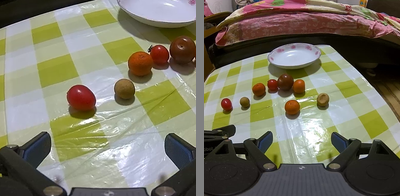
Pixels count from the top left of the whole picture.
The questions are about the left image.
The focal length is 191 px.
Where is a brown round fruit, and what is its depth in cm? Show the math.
Location: (124, 88)
Opposite edges: (113, 89), (134, 89)
Size in pixels = 134 - 113 = 21 px
Physical size ≈ 2.5 cm
Distance = focal length * physical size / size in pixels = 191 * 2.5 / 21 = 22.7 cm
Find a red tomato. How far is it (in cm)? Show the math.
Location: (80, 98)
Opposite edges: (70, 87), (91, 109)
Size in pixels = sqrt((91 - 70)^2 + (109 - 87)^2) = 30 px
Physical size ≈ 3.5 cm
Distance = focal length * physical size / size in pixels = 191 * 3.5 / 30 = 22.3 cm
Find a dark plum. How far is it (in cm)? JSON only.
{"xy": [182, 49], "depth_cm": 24.9}
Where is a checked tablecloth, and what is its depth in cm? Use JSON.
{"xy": [66, 69], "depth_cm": 27.9}
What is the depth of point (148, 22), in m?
0.311
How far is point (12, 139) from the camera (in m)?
0.203
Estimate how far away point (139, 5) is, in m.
0.384
